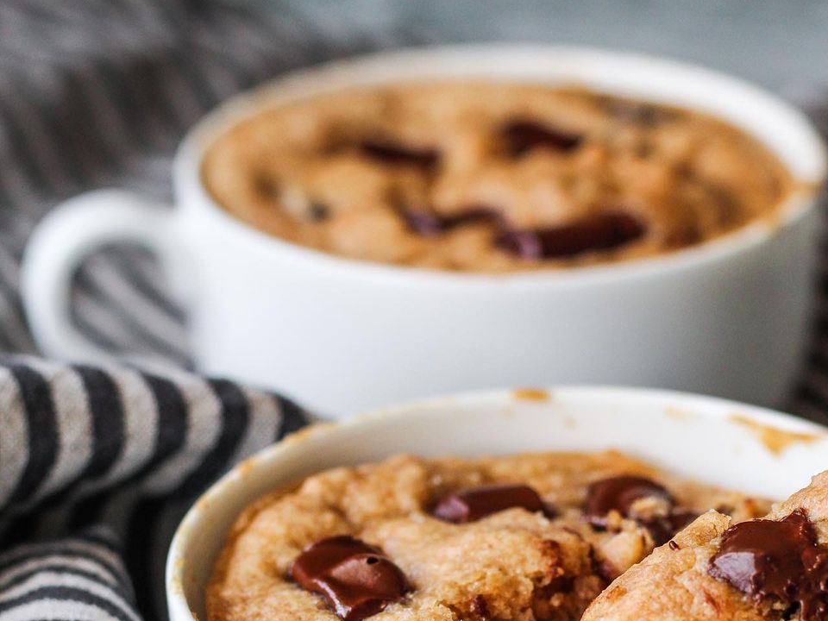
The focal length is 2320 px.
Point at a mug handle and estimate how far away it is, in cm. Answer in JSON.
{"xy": [78, 244], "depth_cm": 39.6}
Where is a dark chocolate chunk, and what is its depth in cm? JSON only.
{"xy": [572, 237], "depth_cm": 37.7}
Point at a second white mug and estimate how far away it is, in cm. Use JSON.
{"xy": [465, 313], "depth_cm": 36.1}
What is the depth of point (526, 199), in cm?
39.1
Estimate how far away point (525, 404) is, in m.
0.336
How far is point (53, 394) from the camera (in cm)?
33.6
